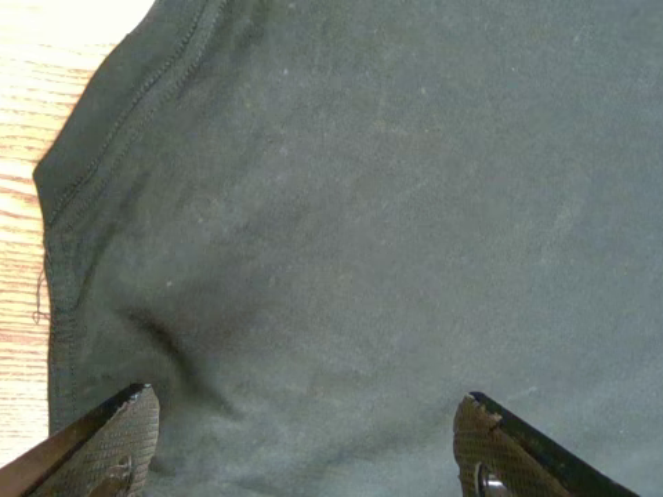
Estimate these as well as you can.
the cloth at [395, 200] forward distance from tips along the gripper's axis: 14.1 centimeters
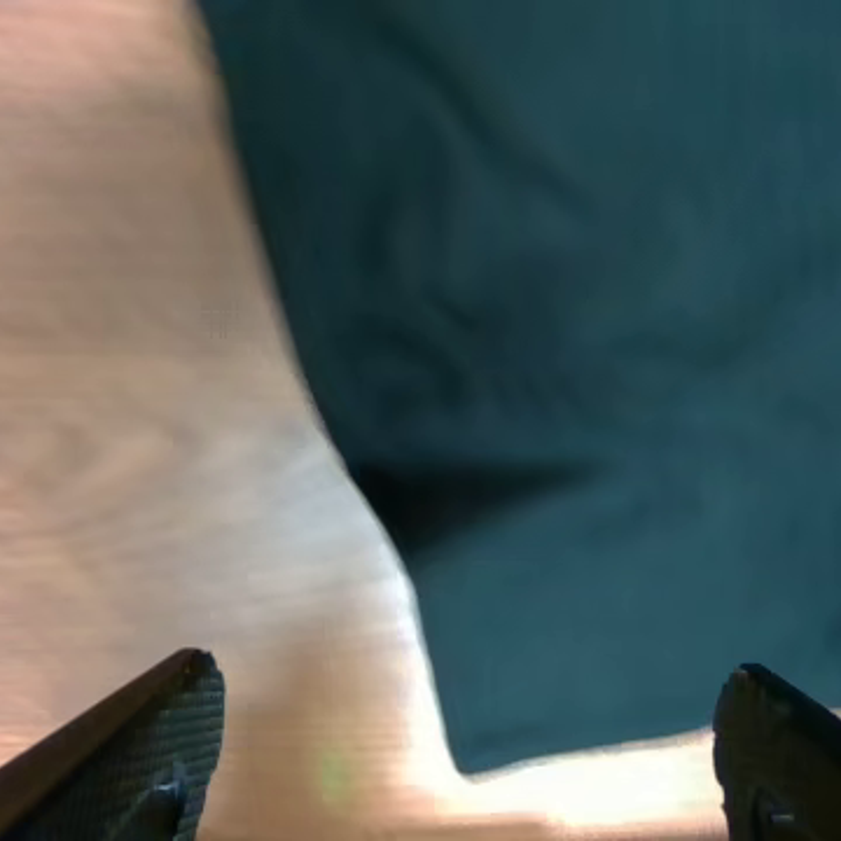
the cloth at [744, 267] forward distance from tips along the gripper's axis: 13.4 centimeters
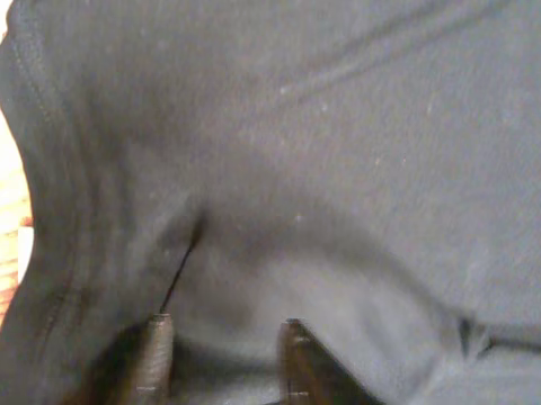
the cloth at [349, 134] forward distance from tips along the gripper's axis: 11.2 centimeters
